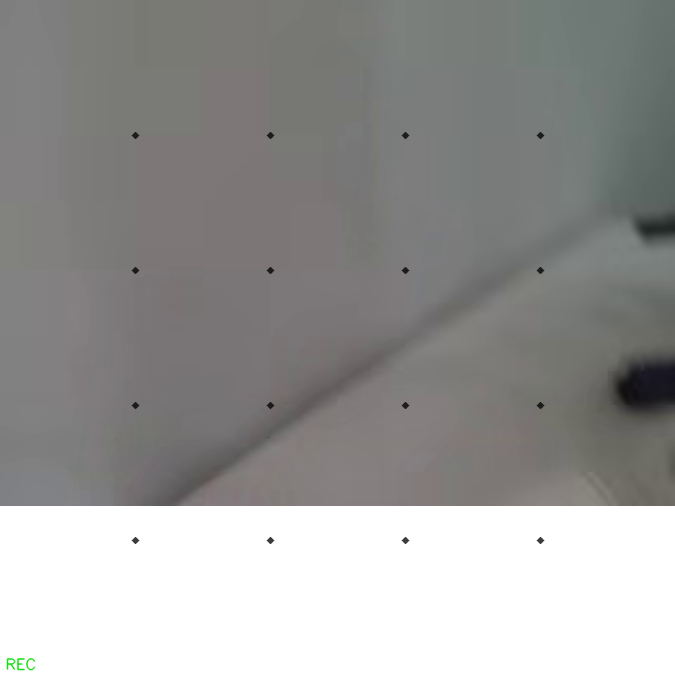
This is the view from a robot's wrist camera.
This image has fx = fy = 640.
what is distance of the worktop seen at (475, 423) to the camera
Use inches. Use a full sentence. The worktop seen at (475, 423) lies at roughly 20.1 inches from the camera.
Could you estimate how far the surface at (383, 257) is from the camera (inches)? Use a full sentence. The camera is separated from the surface at (383, 257) by 23.8 inches.
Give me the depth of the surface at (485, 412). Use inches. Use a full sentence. The surface at (485, 412) appears at a camera distance of 20.7 inches.
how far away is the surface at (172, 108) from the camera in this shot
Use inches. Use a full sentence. The distance between the camera and the surface at (172, 108) comes out to 15.6 inches.
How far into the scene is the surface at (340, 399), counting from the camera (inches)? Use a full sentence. The camera sees the surface at (340, 399) at a depth of 22.6 inches.
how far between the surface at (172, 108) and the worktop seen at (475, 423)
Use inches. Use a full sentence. Measured point to point, the surface at (172, 108) and the worktop seen at (475, 423) are 12.9 inches apart.
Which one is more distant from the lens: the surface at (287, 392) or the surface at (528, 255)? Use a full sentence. Of the surface at (287, 392) and the surface at (528, 255), the more remote from the camera is the surface at (528, 255).
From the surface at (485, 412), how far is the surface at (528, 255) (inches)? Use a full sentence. The surface at (528, 255) lies at a distance from the surface at (485, 412) of about 13.6 inches.
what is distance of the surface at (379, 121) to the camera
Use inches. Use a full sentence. The surface at (379, 121) appears at a camera distance of 21.7 inches.
